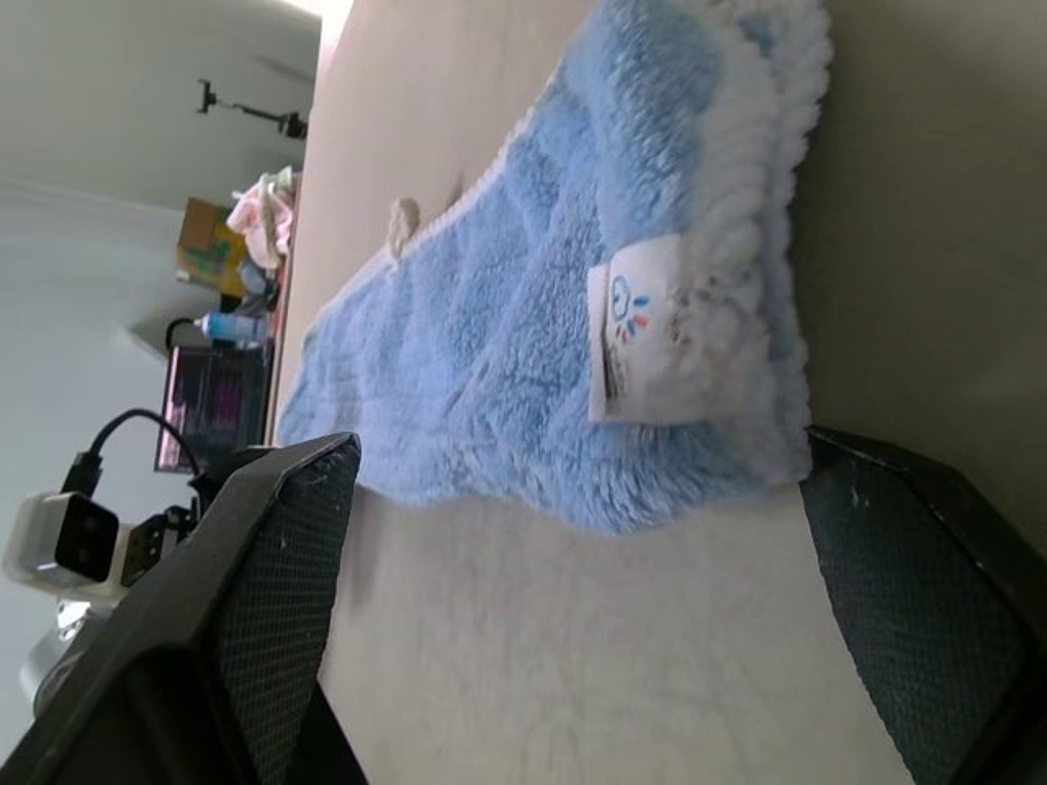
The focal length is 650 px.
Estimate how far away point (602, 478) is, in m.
0.10
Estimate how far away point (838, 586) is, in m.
0.08
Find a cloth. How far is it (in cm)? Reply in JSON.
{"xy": [404, 360], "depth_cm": 23.7}
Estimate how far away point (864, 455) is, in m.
0.08
